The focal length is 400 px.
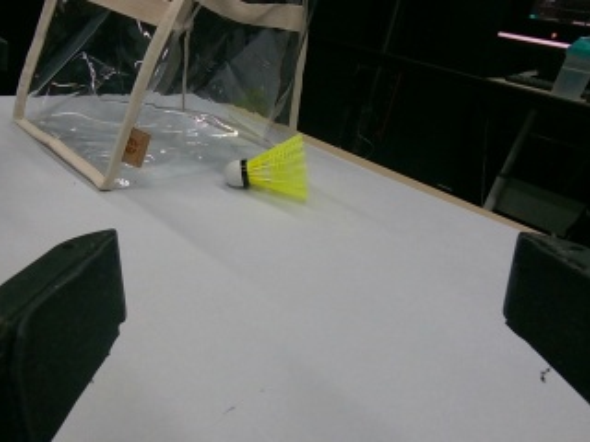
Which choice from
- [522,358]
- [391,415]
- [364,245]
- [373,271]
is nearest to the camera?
[391,415]

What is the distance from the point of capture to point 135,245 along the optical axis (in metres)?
0.279

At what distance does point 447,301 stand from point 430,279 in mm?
27

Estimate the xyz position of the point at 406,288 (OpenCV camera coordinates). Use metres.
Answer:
(0.083, 0.050, 0.302)

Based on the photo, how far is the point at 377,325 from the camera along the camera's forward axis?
25.9 cm

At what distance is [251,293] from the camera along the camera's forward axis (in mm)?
260

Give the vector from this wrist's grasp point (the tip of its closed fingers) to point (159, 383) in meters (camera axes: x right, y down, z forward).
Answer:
(-0.069, 0.071, 0.074)

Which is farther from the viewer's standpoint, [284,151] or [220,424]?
[284,151]

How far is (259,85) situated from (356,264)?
0.252 metres

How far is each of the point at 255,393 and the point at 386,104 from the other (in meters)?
1.955

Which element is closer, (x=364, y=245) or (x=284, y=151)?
(x=364, y=245)

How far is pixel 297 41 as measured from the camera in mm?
446

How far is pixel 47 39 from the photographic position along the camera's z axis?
0.418 meters

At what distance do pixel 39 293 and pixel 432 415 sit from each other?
8.03 inches

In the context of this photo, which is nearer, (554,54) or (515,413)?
(515,413)

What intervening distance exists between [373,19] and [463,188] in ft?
2.910

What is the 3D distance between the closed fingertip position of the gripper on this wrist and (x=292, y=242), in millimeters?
216

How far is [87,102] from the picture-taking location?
408mm

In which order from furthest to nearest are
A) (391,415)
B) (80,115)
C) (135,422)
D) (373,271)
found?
1. (80,115)
2. (373,271)
3. (391,415)
4. (135,422)

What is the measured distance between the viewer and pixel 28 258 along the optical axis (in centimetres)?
24.4

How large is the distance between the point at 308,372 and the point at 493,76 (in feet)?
5.686

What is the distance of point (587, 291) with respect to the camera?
0.074 metres

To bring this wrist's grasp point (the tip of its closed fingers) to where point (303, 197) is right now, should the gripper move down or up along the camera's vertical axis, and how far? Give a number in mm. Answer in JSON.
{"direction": "up", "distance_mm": 29}

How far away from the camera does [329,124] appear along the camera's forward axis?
1832 millimetres

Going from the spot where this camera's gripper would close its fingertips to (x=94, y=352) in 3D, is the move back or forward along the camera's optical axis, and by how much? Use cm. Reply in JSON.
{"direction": "back", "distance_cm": 4.4}

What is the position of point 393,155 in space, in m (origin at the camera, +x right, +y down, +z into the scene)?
(0.493, -0.329, 2.032)

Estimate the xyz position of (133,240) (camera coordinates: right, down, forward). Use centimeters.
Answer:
(-11.6, 1.4, 28.4)
